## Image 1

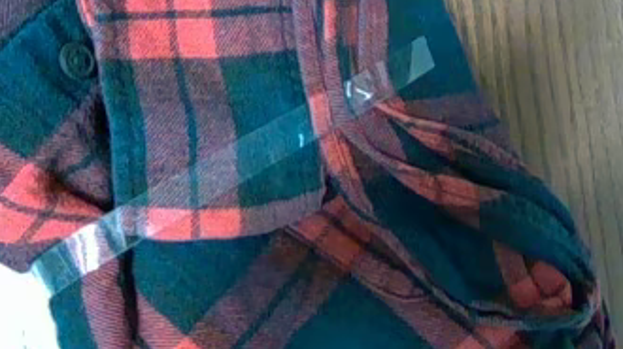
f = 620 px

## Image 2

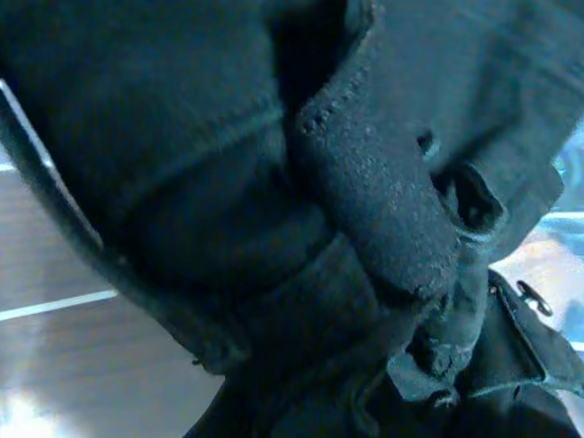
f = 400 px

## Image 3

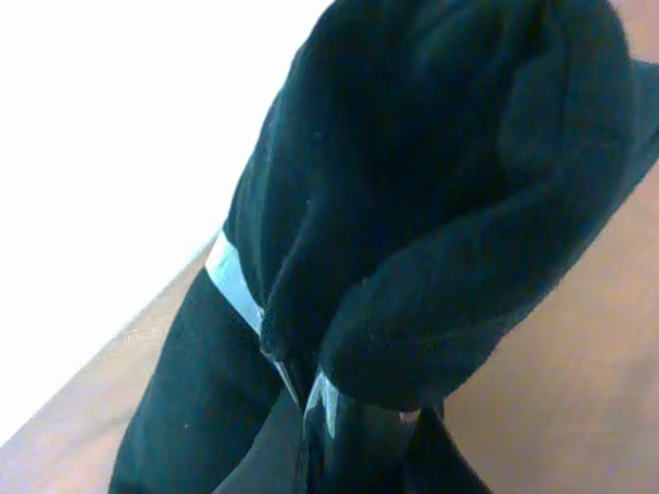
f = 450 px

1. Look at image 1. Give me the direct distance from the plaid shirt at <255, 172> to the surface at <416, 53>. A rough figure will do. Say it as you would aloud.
Eight centimetres.
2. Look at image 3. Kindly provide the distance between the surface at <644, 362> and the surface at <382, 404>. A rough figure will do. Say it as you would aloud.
Sixteen centimetres.
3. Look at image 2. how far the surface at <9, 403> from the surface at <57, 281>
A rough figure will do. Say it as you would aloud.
Six centimetres.
